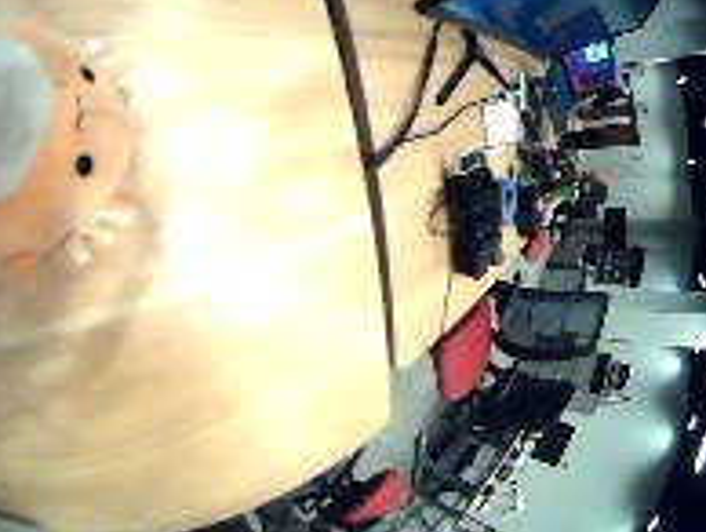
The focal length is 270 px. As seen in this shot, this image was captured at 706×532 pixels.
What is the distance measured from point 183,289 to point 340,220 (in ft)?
0.508

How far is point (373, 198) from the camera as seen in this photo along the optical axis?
388 mm

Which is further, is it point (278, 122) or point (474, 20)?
point (474, 20)

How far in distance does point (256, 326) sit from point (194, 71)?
21.7cm

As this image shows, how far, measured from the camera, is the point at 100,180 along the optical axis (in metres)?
0.088

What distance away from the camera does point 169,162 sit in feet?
0.507

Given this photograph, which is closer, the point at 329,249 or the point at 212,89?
the point at 212,89

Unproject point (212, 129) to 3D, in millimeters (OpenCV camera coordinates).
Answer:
(-104, -98, 168)

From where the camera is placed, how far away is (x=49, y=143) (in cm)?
5.5

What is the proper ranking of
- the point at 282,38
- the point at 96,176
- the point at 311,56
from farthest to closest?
the point at 311,56
the point at 282,38
the point at 96,176

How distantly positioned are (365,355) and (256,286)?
0.173 metres

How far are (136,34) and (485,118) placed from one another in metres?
0.666

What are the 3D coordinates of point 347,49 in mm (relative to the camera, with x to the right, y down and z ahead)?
(6, -286, 295)

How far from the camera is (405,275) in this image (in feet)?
1.420

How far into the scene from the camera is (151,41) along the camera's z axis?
0.378 feet

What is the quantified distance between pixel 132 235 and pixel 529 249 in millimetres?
2168

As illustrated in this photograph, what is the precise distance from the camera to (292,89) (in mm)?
202

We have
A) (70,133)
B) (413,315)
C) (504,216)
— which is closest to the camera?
(70,133)

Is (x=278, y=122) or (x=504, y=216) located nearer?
(x=278, y=122)

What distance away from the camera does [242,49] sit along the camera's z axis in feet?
0.531

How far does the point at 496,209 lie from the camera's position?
0.505 m

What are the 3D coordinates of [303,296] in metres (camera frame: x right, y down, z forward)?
(-0.045, 0.030, 0.260)

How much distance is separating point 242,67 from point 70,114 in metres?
0.153
